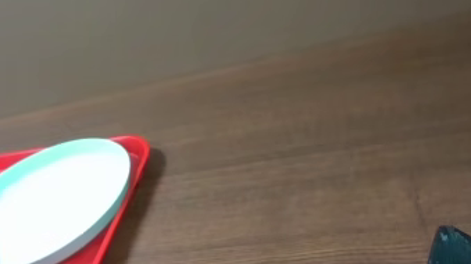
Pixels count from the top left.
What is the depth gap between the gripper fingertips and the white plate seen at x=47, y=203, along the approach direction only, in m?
About 0.289 metres, forward only.
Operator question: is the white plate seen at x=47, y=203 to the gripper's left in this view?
Yes
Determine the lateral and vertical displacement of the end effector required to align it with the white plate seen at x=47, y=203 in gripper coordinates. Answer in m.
You'd move 0.168 metres left and 0.229 metres down.
